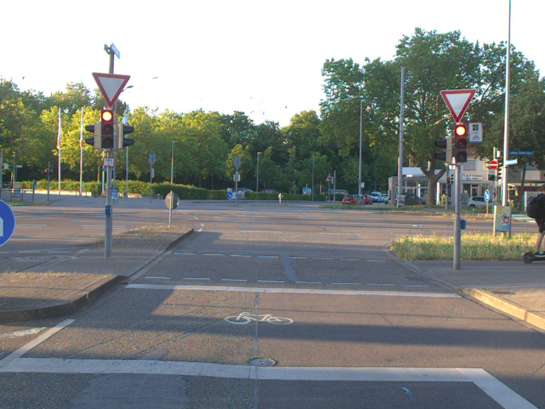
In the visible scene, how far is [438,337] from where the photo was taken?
309 inches

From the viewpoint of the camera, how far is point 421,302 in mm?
10566

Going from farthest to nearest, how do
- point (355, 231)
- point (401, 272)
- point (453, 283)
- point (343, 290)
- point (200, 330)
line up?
point (355, 231) > point (401, 272) > point (453, 283) > point (343, 290) > point (200, 330)

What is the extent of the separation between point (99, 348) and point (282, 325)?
2338 mm

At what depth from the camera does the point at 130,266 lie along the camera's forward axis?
14.3 meters

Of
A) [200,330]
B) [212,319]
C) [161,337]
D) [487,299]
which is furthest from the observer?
[487,299]

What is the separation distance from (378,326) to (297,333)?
1183 millimetres

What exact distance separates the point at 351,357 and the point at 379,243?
15.9 meters

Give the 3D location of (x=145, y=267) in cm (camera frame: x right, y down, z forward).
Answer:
(-256, 121, 1435)

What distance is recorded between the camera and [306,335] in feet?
26.0

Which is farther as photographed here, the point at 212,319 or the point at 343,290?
the point at 343,290

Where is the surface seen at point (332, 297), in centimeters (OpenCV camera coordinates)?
(92, 135, 1089)

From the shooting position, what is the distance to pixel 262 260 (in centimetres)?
1629

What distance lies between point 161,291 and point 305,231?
16.2m

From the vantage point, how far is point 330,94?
72.1 m

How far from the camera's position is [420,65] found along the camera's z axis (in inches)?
2522

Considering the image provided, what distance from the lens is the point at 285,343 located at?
7.41 metres

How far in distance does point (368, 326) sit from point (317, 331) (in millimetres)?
751

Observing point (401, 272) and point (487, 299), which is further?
point (401, 272)

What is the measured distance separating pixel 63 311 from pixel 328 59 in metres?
64.2

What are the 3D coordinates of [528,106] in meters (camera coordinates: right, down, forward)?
(21.50, -7.82, 59.00)

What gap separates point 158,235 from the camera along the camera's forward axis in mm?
20782

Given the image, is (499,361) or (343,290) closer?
(499,361)
